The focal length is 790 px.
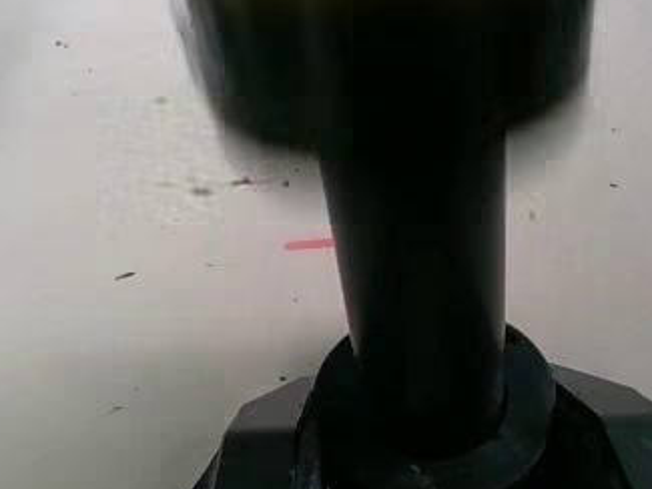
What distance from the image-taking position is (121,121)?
6.73 inches

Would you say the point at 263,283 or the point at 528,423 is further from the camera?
the point at 263,283

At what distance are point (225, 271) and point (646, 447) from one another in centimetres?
8.1

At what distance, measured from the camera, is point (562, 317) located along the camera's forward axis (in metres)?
0.119

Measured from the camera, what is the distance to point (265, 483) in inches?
2.75

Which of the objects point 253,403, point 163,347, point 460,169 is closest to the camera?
point 460,169

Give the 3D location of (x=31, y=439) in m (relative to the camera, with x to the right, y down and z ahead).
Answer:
(-0.042, 0.028, 0.111)

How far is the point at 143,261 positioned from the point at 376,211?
8.4cm

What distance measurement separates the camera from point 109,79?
0.184 m

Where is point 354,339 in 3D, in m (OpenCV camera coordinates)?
(0.003, 0.009, 0.075)

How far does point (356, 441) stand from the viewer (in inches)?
3.20

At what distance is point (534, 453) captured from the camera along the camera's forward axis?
7.7 cm

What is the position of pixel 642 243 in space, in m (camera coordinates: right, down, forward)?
(0.052, 0.000, 0.128)

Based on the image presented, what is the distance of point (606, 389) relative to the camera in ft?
0.266

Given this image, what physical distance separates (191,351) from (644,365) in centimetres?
6.7

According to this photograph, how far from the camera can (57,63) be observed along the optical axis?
191 mm

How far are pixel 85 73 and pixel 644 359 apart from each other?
137mm

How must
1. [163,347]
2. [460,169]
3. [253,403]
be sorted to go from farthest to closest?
[163,347] → [253,403] → [460,169]

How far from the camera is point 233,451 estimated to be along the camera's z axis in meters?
0.075

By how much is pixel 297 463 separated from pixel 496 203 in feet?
0.102

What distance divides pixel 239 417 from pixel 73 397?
1.76 inches

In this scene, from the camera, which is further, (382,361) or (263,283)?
(263,283)
